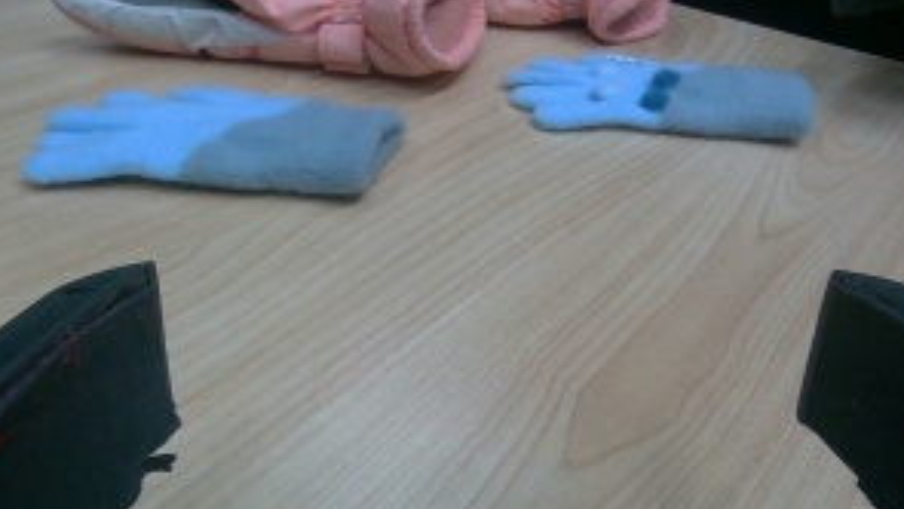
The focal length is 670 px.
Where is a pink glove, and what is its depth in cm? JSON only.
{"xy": [387, 16], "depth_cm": 28.6}
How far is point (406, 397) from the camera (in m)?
0.165
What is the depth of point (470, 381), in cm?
17.0
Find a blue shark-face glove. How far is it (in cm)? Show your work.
Pixel: (740, 102)
Edge pixels: (509, 89), (812, 103)
Size in pixels = √((812 − 509)² + (103 − 89)²) = 303 px
True size ≈ 13.1 cm
Depth = focal length × true size ÷ size in pixels = 670 × 13.1 ÷ 303 = 29.0 cm
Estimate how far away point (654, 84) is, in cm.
30.6
